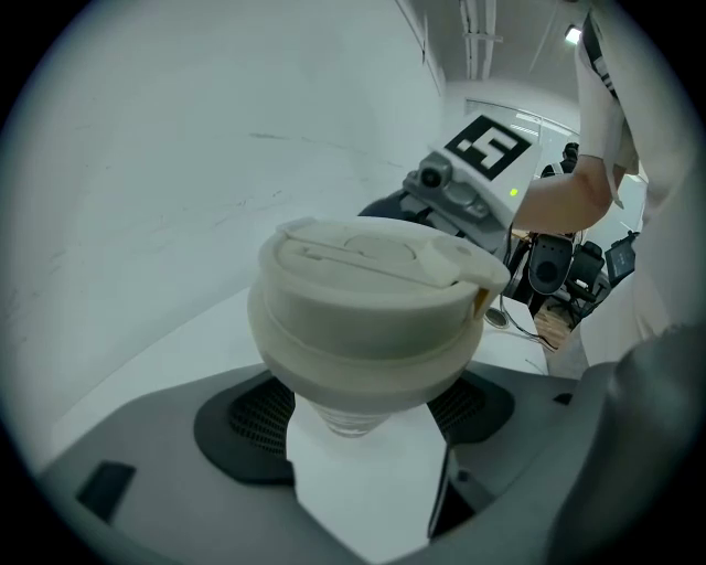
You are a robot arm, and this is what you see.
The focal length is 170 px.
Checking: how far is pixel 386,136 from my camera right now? That's 668 mm.
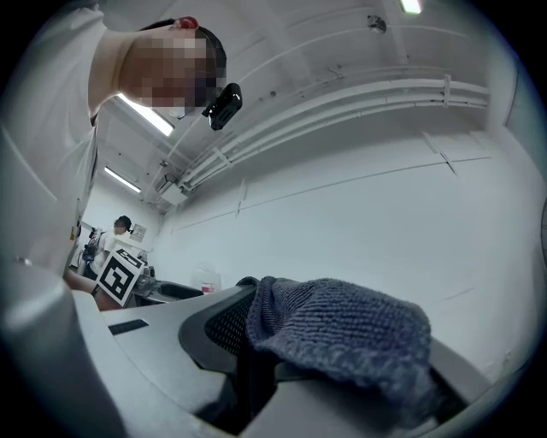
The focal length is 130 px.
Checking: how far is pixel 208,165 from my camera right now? That's 1818 mm.
